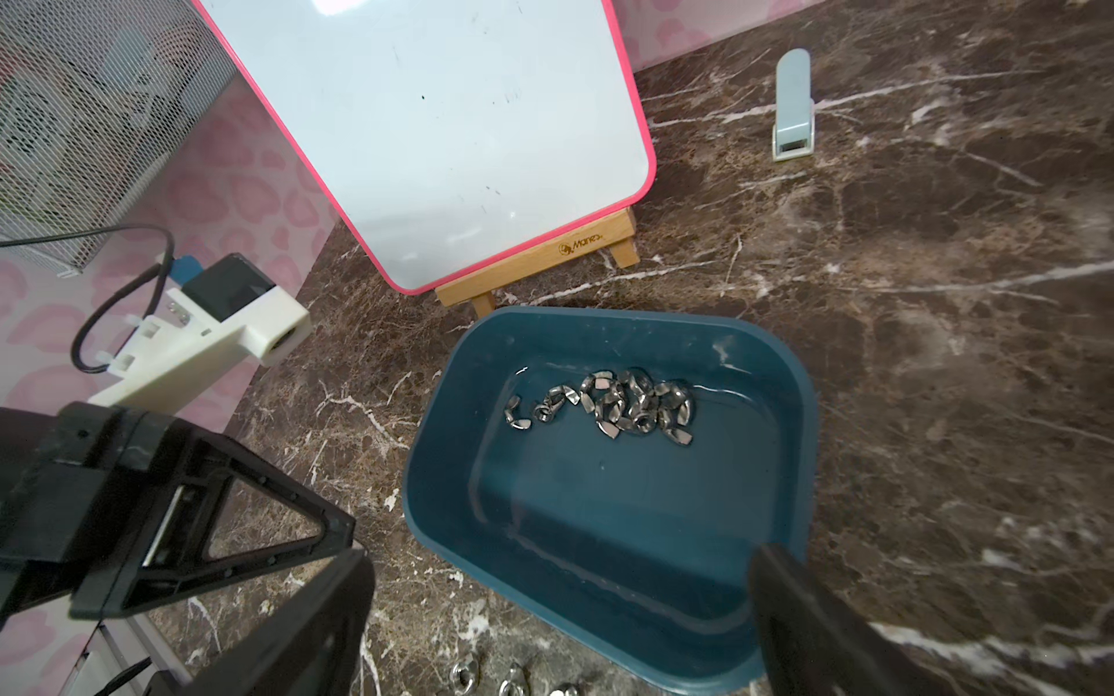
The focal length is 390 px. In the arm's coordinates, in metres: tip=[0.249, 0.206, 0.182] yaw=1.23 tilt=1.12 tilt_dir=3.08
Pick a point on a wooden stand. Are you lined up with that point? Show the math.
Wooden stand: at (609, 233)
Where the gripper would land if it went straight down: (699, 602)
Error right in the image ≈ -0.013 m
Error up in the image ≈ 0.228 m
Image right, in the arm's axes = (cos(yaw), sin(yaw)) = (cos(1.23), sin(1.23)) = (0.334, 0.942)
Image up, in the arm's axes = (-sin(yaw), cos(yaw)) = (-0.942, 0.334)
Move = error right × image right + error up × image up = -0.013 × (0.334, 0.942) + 0.228 × (-0.942, 0.334) = (-0.219, 0.064) m
New position = tip + move = (0.249, 0.206) + (-0.219, 0.064) = (0.030, 0.270) m
Distance to move = √((-0.219)² + 0.064²) = 0.228 m
Lined up (within 0.02 m)? 0.228 ≥ 0.02, so no
